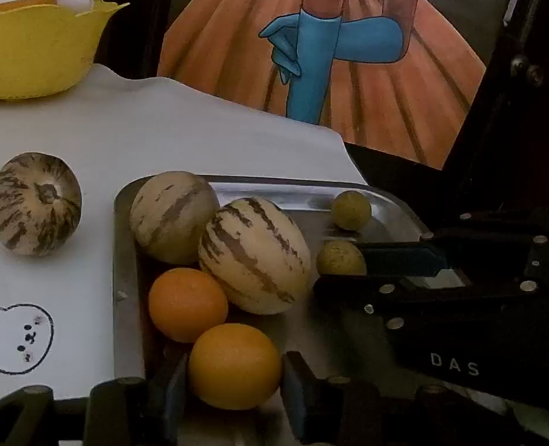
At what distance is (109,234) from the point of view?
22.9 cm

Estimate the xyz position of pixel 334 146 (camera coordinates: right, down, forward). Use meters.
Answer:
(0.067, -0.085, 0.479)

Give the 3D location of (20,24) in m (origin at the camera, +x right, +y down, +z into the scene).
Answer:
(-0.203, -0.170, 0.287)

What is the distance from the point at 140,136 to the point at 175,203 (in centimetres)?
17.8

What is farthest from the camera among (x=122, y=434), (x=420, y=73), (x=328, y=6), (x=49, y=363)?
(x=420, y=73)

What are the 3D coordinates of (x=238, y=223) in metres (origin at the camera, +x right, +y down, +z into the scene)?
(-0.015, 0.000, 0.183)

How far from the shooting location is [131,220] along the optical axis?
208 mm

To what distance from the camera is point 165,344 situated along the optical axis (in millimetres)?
173

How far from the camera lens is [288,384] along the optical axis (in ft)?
0.421

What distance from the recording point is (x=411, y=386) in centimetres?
19.0

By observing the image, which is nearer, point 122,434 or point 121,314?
point 122,434

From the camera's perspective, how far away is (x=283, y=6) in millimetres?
669

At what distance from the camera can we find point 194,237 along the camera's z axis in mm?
203

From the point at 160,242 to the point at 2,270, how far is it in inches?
3.18

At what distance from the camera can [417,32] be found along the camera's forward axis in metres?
0.708

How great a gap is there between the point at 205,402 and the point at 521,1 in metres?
0.902

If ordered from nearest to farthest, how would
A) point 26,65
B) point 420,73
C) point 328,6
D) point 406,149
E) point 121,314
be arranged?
point 121,314
point 26,65
point 328,6
point 420,73
point 406,149

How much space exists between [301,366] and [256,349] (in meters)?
0.022

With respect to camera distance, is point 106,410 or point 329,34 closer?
point 106,410

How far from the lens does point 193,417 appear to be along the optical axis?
14.8cm

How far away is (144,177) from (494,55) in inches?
29.61

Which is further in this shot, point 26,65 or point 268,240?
point 26,65

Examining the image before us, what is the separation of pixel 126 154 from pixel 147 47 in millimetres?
453
